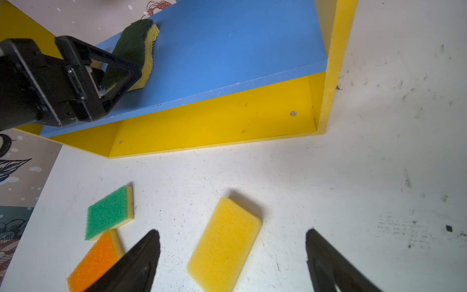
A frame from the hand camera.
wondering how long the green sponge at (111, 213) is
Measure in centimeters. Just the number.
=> 11.8
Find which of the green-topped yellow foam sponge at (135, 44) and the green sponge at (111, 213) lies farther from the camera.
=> green sponge
